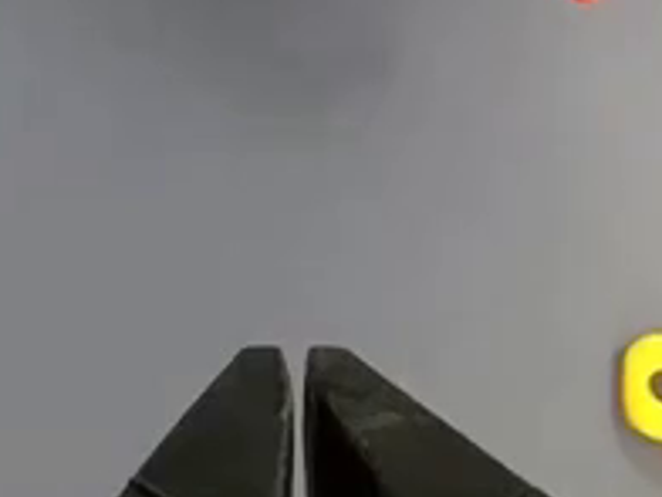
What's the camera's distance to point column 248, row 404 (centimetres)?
Depth: 9.1 cm.
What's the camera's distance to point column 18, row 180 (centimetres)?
Depth: 25.6 cm.
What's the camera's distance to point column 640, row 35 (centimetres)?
Depth: 35.4 cm.
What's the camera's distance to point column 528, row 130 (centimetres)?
Depth: 32.3 cm.
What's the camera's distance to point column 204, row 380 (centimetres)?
Depth: 25.7 cm.
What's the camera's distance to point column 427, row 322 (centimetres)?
Depth: 28.6 cm.
